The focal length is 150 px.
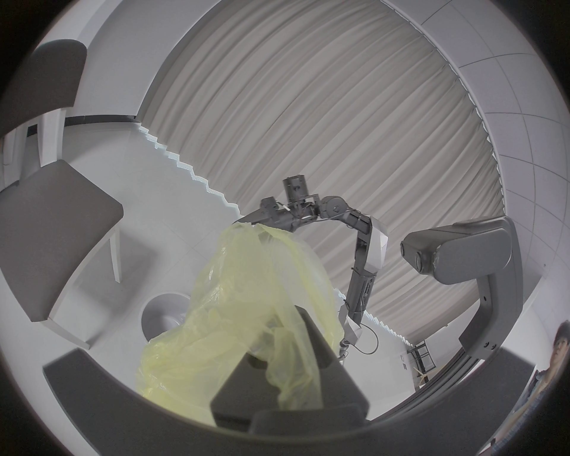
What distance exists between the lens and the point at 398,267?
1498mm

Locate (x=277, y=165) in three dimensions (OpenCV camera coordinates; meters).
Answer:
(-0.062, -0.544, 1.264)

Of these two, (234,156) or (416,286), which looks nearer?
(234,156)

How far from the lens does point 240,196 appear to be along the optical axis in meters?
1.47

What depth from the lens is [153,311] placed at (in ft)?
1.43

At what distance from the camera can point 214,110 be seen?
1.11 metres

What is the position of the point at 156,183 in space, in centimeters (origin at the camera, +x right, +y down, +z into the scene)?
(-101.6, -35.8, 97.7)

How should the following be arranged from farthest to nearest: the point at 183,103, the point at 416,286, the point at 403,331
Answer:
1. the point at 403,331
2. the point at 416,286
3. the point at 183,103

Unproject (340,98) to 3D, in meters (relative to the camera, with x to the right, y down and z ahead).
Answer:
(0.472, -1.090, 1.001)

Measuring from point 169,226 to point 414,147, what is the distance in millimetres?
2065

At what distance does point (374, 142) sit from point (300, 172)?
71.2 cm

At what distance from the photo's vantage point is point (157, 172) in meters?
1.05

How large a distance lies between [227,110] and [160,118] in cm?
81.9

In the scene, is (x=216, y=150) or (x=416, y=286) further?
(x=416, y=286)

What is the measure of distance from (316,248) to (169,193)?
4.648 ft

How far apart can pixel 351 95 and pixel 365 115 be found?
0.22 metres

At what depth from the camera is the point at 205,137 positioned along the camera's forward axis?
125.7cm

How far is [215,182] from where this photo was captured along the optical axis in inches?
55.27

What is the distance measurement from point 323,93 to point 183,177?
147.5 cm

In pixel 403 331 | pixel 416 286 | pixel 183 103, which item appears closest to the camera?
pixel 183 103

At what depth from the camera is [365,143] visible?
111.9 cm

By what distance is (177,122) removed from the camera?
1163mm

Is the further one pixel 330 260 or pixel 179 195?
pixel 330 260
